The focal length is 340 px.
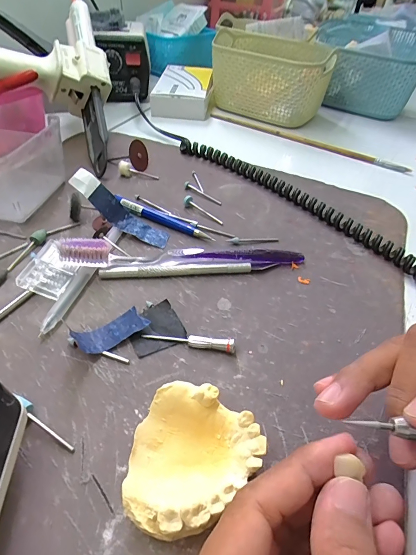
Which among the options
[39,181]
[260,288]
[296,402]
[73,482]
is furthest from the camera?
[39,181]

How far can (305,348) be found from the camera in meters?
0.225

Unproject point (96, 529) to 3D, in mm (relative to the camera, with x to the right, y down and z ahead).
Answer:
(-49, 111, 151)

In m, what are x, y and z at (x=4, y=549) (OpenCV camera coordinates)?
(-0.085, 0.114, 0.144)

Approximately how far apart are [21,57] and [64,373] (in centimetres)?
32.1

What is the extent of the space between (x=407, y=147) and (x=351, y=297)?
0.343 m

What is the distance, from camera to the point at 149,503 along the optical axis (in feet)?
0.476

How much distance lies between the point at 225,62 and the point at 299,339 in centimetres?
40.4

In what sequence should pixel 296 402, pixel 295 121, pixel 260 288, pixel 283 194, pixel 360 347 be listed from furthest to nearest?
pixel 295 121, pixel 283 194, pixel 260 288, pixel 360 347, pixel 296 402

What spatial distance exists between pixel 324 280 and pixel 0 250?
0.847ft

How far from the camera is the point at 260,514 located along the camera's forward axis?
0.111 m

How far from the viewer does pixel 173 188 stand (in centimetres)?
35.4

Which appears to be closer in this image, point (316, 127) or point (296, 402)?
point (296, 402)

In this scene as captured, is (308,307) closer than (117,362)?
No

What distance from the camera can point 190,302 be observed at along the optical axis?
0.247 m

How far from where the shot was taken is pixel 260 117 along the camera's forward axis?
49.2cm

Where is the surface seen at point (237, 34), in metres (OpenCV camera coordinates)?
(0.044, -0.363, 0.513)

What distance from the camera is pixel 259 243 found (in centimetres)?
29.8

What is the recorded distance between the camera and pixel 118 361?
209mm

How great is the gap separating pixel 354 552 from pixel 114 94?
1.863 ft

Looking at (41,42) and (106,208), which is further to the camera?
(41,42)

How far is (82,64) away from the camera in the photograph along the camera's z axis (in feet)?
1.209

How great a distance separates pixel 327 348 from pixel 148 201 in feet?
0.686
